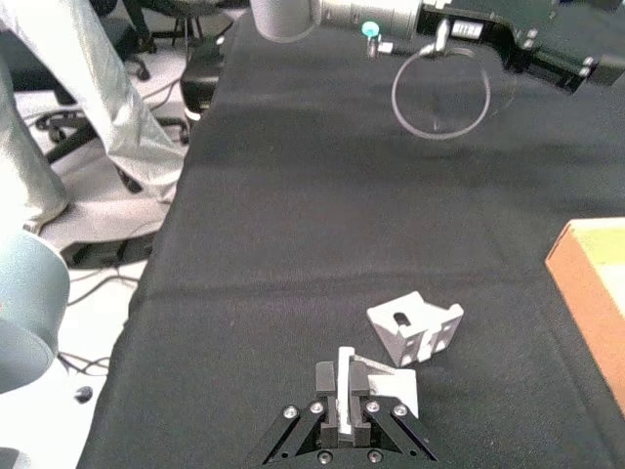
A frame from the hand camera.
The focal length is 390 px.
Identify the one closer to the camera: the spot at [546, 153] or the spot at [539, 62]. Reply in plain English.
The spot at [539, 62] is closest.

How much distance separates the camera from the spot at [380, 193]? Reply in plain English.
I'd estimate 0.321 meters.

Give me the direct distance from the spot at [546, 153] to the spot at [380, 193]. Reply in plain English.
Roughly 0.165 meters.

